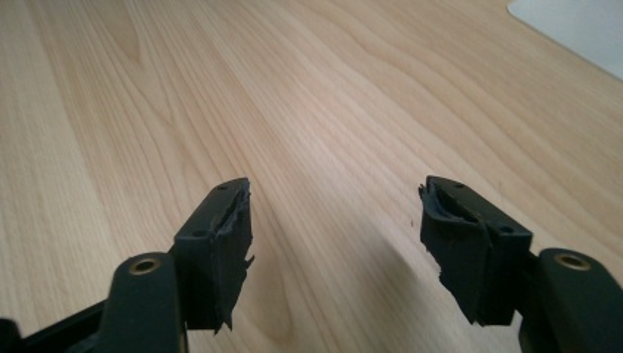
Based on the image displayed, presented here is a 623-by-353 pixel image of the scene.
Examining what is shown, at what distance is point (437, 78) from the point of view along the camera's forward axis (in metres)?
0.163

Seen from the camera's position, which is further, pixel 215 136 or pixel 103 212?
pixel 215 136

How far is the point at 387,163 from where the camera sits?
136 mm

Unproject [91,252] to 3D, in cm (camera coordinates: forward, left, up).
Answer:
(11.3, 7.8, -2.7)

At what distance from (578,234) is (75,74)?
236 mm

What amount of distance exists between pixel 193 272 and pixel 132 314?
0.015 m

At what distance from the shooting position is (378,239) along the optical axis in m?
0.120

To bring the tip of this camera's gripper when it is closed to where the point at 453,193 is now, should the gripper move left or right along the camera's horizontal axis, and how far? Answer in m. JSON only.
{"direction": "right", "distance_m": 0.029}

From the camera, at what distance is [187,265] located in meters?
0.065

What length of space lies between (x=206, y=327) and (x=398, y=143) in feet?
0.352

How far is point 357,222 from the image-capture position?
12.3 centimetres

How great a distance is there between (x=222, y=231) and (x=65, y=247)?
0.273 feet

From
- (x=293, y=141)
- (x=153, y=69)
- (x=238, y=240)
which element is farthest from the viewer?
(x=153, y=69)

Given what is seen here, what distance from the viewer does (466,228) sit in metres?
0.072

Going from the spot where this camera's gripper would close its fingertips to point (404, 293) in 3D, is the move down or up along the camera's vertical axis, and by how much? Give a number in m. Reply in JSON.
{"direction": "down", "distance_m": 0.034}

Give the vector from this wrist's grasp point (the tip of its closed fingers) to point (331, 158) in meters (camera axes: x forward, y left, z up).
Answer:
(0.025, 0.000, 0.014)

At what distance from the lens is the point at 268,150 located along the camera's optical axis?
0.455ft

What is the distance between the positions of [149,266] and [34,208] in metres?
0.094

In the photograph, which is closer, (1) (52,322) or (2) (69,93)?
(1) (52,322)

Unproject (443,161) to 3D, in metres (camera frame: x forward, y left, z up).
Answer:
(0.138, -0.057, 0.007)

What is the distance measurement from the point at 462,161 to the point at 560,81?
0.264 feet

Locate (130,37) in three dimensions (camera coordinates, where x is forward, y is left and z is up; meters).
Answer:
(0.175, 0.100, 0.077)

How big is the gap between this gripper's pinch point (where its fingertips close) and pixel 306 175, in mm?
24

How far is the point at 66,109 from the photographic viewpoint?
0.484ft

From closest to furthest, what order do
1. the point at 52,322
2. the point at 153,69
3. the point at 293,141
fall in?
the point at 52,322
the point at 293,141
the point at 153,69

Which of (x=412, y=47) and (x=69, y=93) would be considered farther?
(x=412, y=47)

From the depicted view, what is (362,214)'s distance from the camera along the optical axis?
12.5cm
